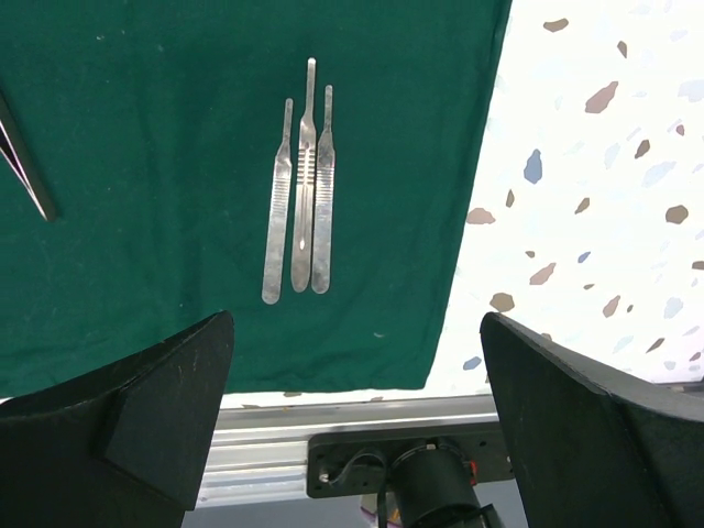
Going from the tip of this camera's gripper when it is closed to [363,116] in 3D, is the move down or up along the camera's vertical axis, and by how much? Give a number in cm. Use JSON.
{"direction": "up", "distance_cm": 10.1}

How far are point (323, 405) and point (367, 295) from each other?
0.11m

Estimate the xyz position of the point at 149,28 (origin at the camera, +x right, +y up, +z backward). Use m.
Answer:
(-0.097, 0.111, -0.196)

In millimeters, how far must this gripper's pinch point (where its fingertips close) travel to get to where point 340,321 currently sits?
146

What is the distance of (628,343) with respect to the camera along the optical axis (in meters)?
0.36

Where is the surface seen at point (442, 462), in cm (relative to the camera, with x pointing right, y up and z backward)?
(6.7, -15.7, -35.3)

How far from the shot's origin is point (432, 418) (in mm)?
362

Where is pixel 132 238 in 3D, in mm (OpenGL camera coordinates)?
(-129, 18, -243)

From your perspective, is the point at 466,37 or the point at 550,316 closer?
the point at 466,37

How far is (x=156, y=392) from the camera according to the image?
0.308 feet

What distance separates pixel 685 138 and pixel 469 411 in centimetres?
25.3

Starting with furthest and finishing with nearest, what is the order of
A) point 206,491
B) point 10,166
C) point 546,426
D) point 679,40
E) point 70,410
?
point 206,491
point 679,40
point 10,166
point 546,426
point 70,410

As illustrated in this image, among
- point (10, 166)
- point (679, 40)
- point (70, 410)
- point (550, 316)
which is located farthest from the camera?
point (550, 316)

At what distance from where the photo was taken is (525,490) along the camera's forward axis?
0.11 metres

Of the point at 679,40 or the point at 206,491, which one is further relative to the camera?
the point at 206,491

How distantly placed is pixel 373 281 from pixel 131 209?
148 millimetres

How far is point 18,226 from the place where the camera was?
229 millimetres

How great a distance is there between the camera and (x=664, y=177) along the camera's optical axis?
28.6 cm

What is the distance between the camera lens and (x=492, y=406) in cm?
36.8

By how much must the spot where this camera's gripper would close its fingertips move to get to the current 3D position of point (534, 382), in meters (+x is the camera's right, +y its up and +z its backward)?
(0.044, -0.009, 0.044)

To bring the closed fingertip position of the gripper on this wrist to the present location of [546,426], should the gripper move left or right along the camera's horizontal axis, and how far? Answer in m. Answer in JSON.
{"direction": "right", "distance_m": 0.044}

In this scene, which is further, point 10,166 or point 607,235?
point 607,235

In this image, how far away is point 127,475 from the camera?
0.08m

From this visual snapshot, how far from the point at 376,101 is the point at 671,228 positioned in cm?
23.6

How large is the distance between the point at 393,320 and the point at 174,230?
5.97 inches

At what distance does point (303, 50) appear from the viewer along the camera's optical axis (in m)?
0.21

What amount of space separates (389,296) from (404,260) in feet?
0.09
